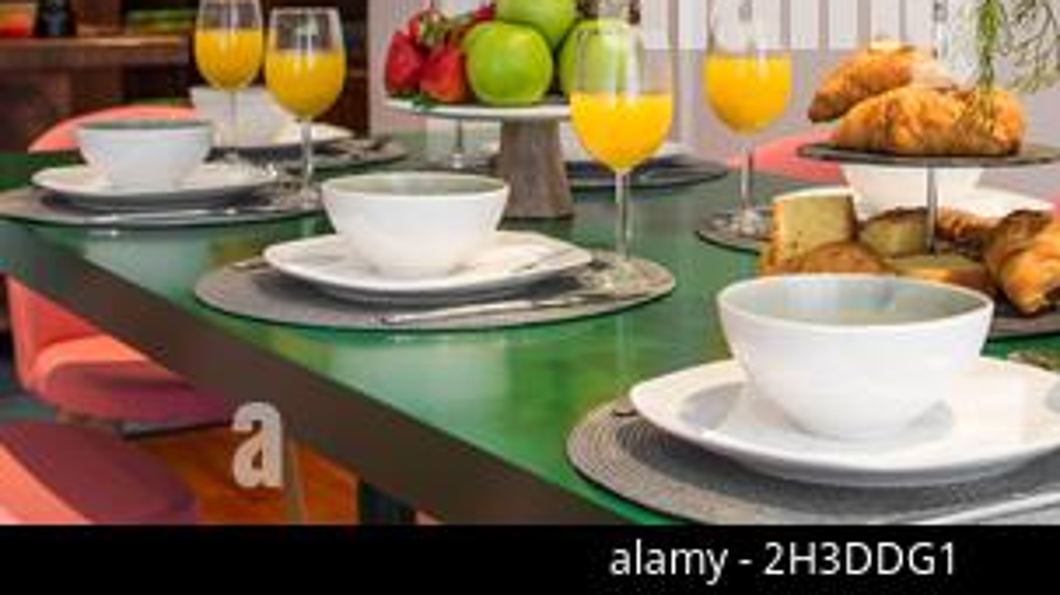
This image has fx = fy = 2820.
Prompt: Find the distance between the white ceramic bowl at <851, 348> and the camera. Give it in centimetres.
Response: Roughly 149.3 centimetres

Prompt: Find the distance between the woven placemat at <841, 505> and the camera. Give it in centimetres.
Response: Roughly 146.6 centimetres

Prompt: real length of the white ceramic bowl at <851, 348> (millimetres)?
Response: Roughly 135 millimetres

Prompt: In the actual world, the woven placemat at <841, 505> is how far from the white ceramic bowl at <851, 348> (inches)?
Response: Roughly 3.3 inches

